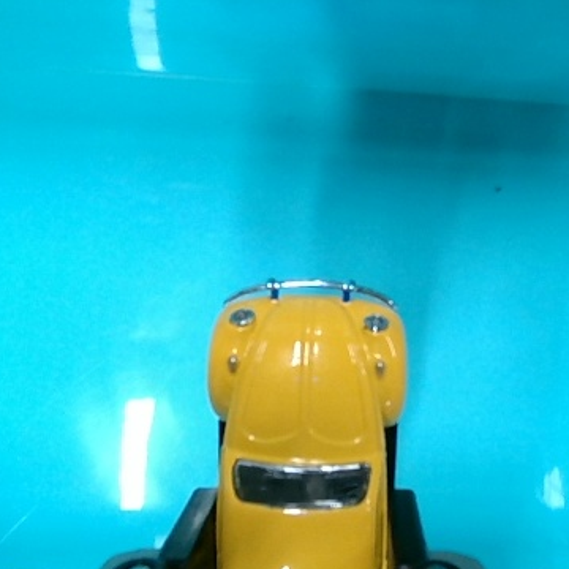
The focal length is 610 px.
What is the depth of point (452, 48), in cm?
21.6
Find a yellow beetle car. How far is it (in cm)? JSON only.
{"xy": [305, 354], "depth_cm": 13.7}
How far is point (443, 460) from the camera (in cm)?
28.0
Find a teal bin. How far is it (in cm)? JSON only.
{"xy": [109, 125], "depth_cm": 25.2}
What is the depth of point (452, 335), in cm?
27.6
